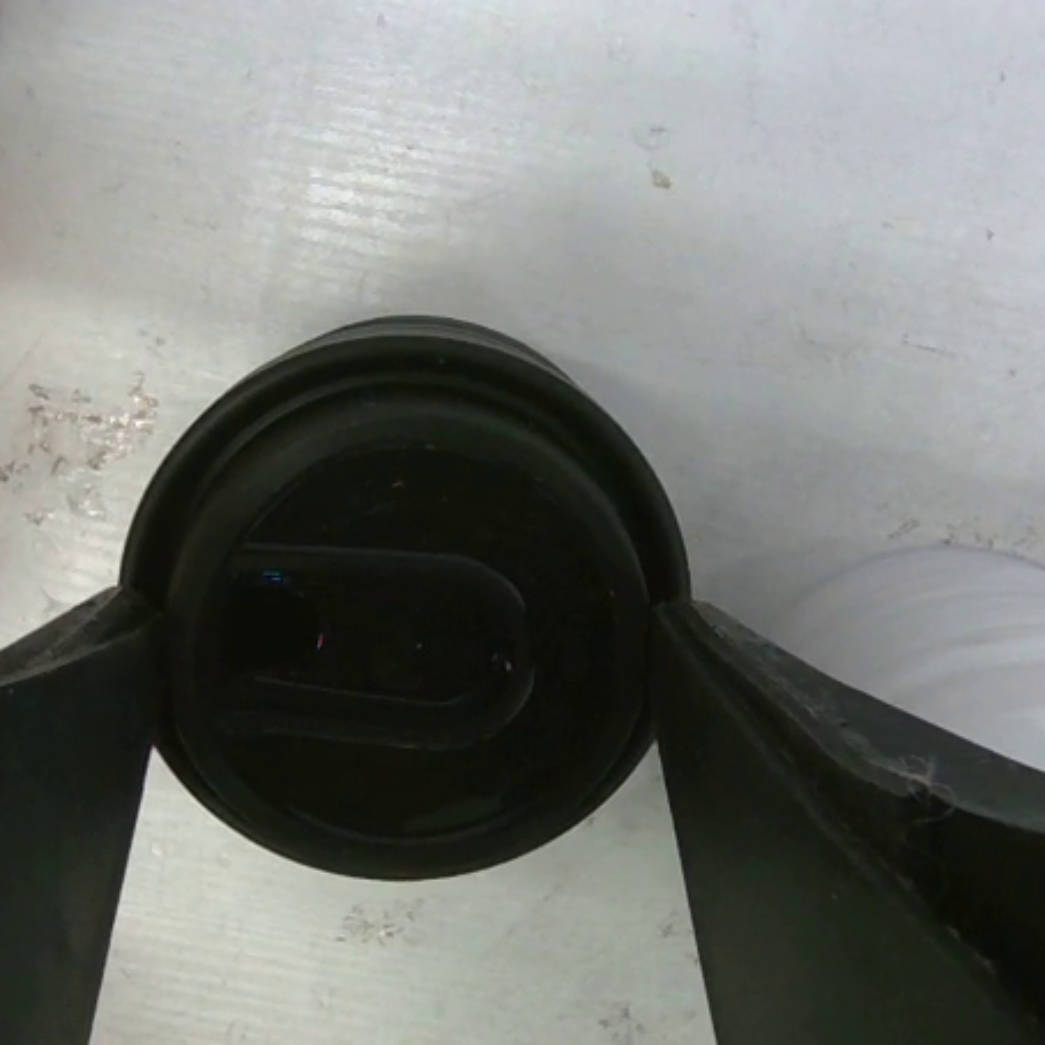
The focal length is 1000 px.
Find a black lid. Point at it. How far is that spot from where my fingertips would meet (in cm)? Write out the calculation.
Where the fingertips would meet: at (402, 614), depth ≈ 14.9 cm
Black lid: at (406, 560), depth ≈ 13.9 cm
Forward = object depth − fingertip depth = 13.9 − 14.9 = -1.0 cm
Right of the fingertips ≈ 0.1 cm
Down from the fingertips ≈ -0.9 cm
Total distance = √(forward² + right² + down²) = √((-1.0)² + 0.1² + (-0.9)²) = 1.3 cm
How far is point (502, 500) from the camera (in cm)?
13.8
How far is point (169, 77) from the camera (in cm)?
18.8
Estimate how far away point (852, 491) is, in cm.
20.3
